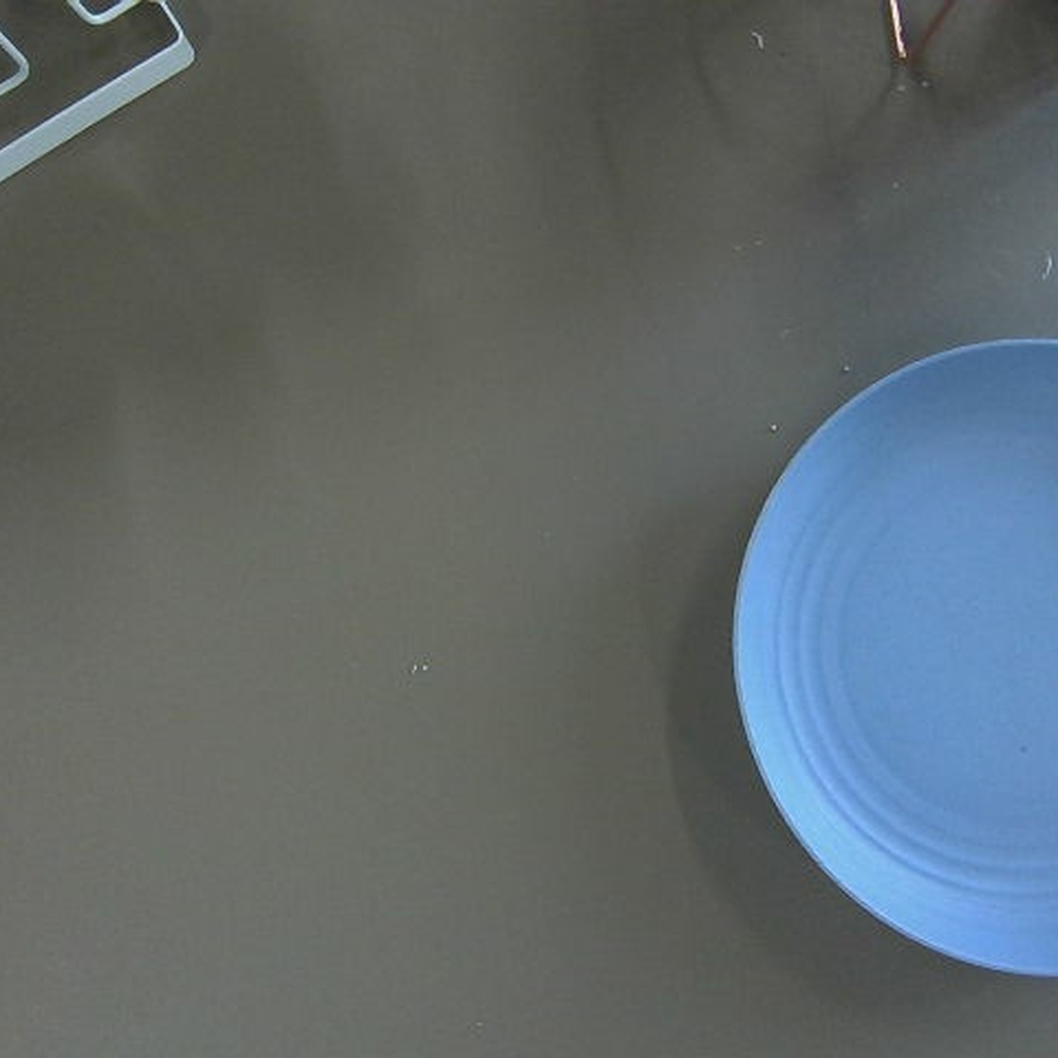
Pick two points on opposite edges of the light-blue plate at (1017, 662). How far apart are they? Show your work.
Real size ~ 22.5 cm
Edge pixels: (996, 342), (996, 968)
Apparent size = 968 - 342 = 626 px
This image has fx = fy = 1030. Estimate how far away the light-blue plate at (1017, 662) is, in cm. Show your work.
Depth = focal length * real size / apparent size = 1030 * 22.5 / 626 = 37.0 cm
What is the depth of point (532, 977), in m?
0.378
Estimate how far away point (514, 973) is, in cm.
37.8
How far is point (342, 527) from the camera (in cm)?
39.2
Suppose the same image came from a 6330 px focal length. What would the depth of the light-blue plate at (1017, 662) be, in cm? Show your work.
Depth = focal length * real size / apparent size = 6330 * 22.5 / 626 = 227.5 cm
